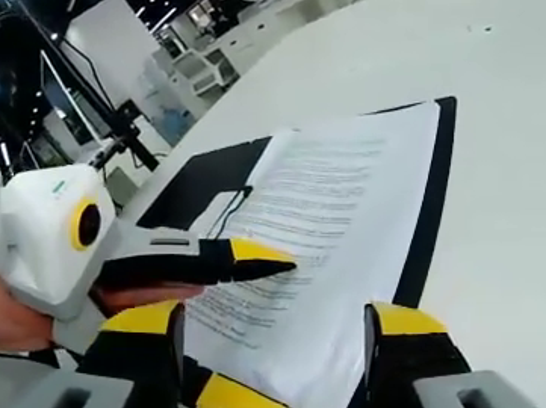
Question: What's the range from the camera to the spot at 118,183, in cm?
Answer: Its depth is about 178.5 cm.

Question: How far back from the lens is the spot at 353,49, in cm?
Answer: The spot at 353,49 sits about 53.2 cm away.

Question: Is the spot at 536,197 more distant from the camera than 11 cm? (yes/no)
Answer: yes

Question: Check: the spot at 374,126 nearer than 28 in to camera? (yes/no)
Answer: yes

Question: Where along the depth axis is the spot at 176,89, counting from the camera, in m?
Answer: 3.508 m or so.

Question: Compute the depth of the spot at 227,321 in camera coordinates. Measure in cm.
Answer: 22.7 cm from the camera.

